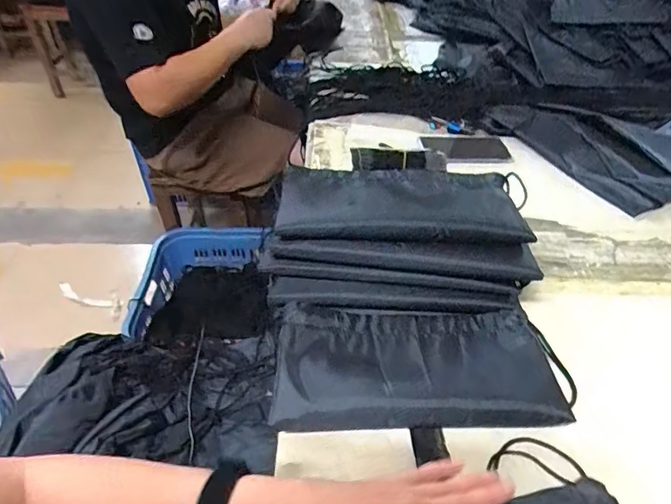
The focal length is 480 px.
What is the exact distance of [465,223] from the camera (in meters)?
0.513

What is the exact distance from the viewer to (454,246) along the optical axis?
0.513 metres

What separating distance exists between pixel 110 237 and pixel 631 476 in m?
1.653

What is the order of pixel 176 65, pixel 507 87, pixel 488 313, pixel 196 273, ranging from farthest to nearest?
pixel 196 273, pixel 507 87, pixel 176 65, pixel 488 313

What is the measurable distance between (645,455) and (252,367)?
2.128 ft

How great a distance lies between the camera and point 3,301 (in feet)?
4.630

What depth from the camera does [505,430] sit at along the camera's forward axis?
450 mm

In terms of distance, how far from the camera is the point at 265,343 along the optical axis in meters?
0.942

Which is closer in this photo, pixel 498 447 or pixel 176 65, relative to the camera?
pixel 498 447

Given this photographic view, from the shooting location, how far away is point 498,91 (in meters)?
0.949

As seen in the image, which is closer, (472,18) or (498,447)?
(498,447)

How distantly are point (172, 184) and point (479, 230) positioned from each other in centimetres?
89.8

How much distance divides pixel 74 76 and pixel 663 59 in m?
2.381

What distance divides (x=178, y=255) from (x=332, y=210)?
0.976 m

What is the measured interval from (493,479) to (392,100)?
2.545 feet

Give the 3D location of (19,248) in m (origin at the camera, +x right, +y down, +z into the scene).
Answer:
(-1.071, -0.013, 1.625)

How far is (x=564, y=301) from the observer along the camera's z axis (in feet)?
1.888

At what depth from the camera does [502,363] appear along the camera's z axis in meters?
0.469

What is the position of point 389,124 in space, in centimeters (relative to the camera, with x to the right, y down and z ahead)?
(10.2, -24.1, 90.6)

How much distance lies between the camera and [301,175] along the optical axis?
579mm

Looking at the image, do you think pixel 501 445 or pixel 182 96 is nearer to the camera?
pixel 501 445

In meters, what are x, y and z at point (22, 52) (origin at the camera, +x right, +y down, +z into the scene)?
(-1.521, -0.968, 2.329)

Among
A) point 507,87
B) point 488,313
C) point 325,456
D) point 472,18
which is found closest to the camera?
point 325,456
